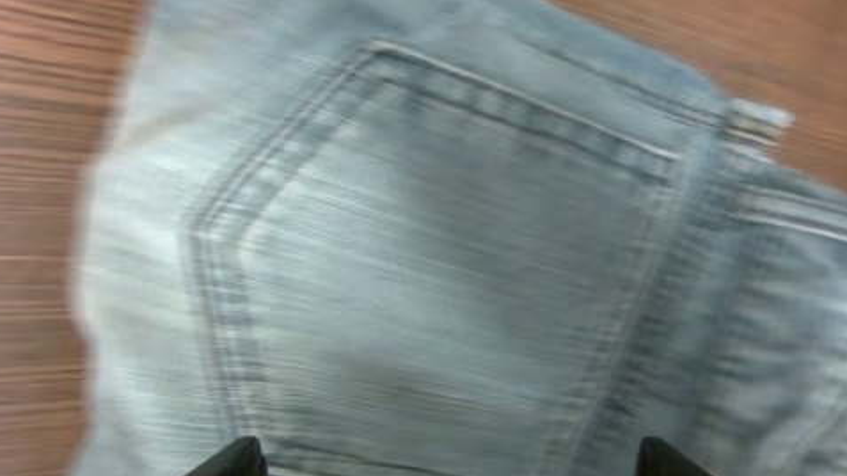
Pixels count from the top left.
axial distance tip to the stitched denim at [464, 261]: 0.133 meters
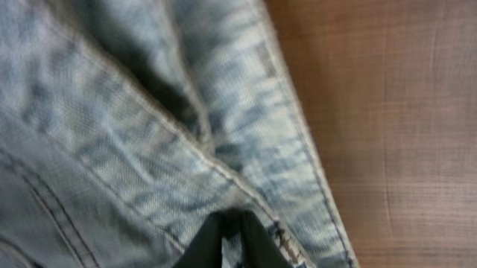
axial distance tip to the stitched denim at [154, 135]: 0.033 meters
